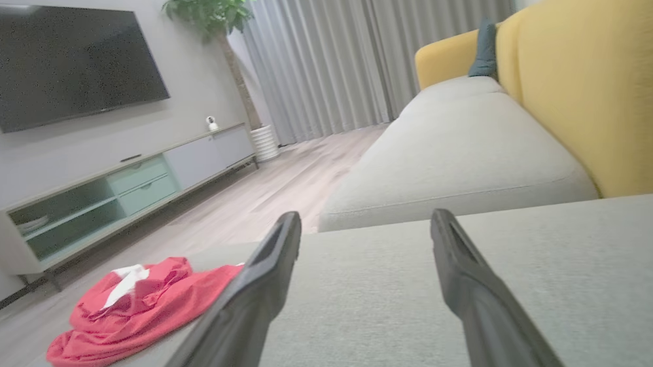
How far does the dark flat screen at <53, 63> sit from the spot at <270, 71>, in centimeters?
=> Estimated: 229.1 centimeters.
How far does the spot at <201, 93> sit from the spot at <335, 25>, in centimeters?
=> Estimated: 163.5 centimeters.
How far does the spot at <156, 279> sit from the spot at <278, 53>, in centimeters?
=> Estimated: 397.7 centimeters.
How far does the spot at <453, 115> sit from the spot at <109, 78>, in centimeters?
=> Estimated: 255.9 centimeters.
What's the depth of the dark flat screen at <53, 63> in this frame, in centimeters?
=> It's roughly 223.9 centimeters from the lens.
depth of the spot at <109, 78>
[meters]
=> 2.550 meters or so.
